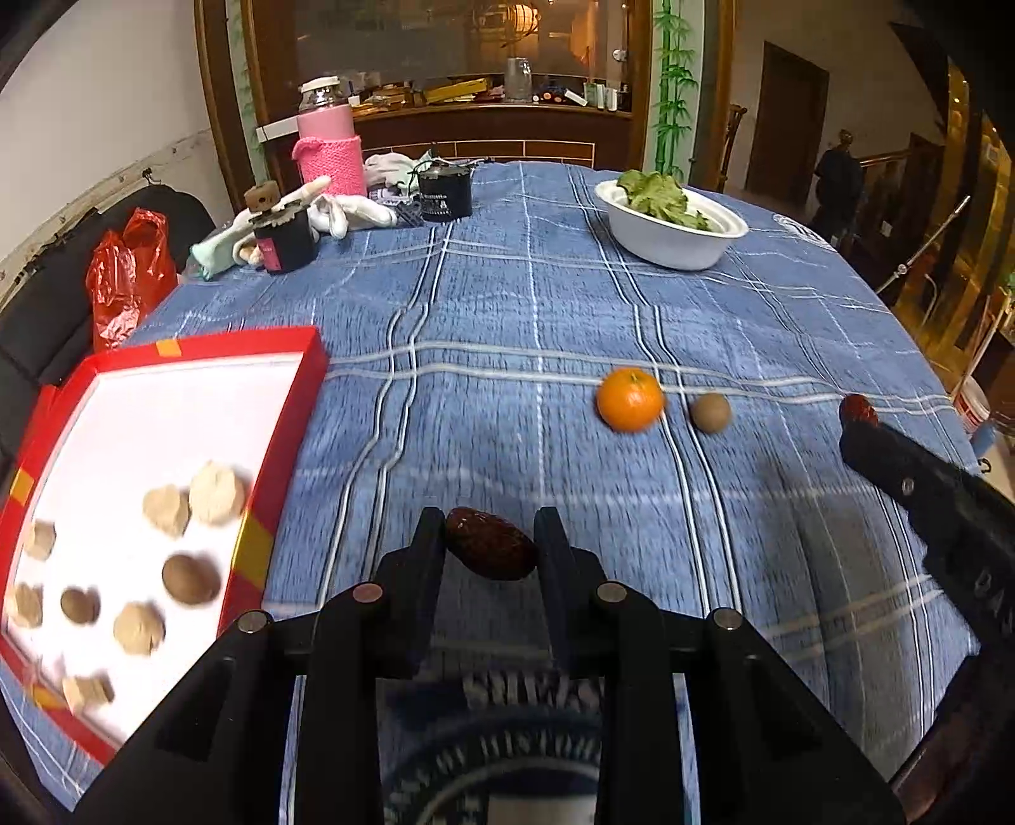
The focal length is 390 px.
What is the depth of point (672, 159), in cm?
98.4
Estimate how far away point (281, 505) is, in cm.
16.2
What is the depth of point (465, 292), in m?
0.269
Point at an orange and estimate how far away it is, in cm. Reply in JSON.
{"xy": [628, 396], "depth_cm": 17.7}
